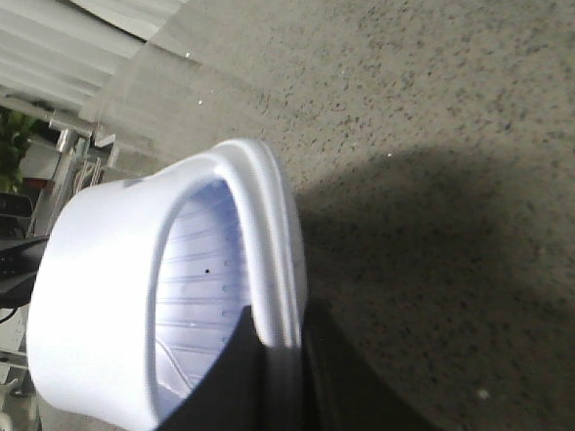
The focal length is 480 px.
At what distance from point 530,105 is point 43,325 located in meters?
0.18

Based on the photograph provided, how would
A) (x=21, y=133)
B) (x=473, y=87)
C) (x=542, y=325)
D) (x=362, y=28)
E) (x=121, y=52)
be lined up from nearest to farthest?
(x=542, y=325) < (x=473, y=87) < (x=362, y=28) < (x=121, y=52) < (x=21, y=133)

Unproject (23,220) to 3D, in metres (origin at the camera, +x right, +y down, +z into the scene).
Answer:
(-0.251, 0.005, 0.458)

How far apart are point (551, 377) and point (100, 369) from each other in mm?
126

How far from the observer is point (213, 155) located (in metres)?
0.12

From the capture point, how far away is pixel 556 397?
0.436 ft

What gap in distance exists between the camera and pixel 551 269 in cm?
14.5

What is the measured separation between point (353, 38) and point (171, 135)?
1.052ft

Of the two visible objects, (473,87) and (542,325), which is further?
(473,87)

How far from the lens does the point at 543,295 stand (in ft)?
0.47

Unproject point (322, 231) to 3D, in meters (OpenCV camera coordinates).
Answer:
(0.018, 0.008, 0.247)

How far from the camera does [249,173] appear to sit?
0.11m

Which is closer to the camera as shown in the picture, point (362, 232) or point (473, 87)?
point (473, 87)

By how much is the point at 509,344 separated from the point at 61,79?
51.79 inches

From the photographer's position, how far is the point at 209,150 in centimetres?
13.0

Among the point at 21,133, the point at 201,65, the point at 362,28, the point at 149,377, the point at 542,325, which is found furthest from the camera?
the point at 21,133

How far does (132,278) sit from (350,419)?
8.0 centimetres

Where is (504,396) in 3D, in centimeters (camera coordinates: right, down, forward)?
(6.4, 5.4, 14.5)

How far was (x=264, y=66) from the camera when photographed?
377 millimetres

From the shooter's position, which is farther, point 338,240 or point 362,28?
point 362,28

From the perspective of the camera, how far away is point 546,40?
17.0cm

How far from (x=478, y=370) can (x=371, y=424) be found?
102mm

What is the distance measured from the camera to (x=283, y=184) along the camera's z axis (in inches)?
4.41
